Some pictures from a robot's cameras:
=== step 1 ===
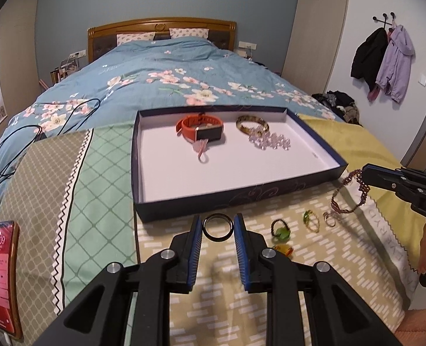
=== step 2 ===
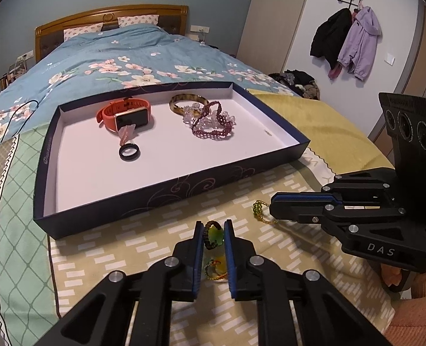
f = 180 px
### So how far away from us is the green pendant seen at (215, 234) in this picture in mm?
125

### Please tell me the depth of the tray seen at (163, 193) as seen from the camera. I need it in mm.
133

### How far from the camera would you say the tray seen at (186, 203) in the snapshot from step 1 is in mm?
161

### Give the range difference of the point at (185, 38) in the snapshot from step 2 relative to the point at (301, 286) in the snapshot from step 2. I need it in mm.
1368

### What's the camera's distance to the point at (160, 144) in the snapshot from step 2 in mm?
197

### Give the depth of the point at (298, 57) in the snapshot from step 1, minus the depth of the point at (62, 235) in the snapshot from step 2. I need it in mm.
1787

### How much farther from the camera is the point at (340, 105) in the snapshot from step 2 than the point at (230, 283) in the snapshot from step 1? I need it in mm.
1146

